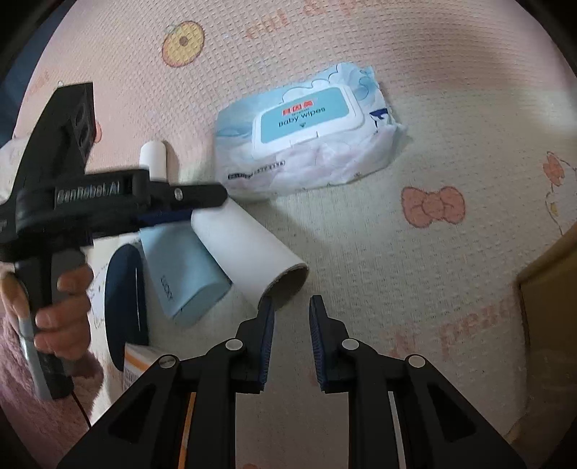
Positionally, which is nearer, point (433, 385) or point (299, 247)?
point (433, 385)

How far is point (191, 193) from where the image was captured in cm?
14.3

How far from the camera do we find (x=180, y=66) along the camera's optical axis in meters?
0.176

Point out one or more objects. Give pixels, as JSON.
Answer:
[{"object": "brown cardboard box", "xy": [551, 288]}, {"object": "white cardboard roll", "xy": [249, 249]}, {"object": "orange-edged carton", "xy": [137, 368]}, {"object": "light blue box", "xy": [184, 274]}]

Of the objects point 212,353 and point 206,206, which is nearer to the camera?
point 212,353

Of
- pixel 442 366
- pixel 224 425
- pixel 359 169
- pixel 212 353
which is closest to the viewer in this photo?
pixel 224 425

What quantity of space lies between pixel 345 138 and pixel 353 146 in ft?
0.036

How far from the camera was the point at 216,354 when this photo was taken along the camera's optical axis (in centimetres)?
6.5

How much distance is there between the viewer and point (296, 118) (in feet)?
0.633

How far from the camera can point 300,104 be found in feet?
0.643

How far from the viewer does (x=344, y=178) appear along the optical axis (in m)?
0.176

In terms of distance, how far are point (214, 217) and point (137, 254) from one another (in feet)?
0.622

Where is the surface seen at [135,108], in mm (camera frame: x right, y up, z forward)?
(-216, 190, 217)

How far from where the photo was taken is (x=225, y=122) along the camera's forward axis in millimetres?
224

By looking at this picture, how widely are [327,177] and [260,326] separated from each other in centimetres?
13.7

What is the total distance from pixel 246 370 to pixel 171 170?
0.313 metres

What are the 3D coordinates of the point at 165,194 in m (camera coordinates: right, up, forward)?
(-0.083, 0.032, 0.133)

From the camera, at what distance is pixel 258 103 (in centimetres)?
21.5
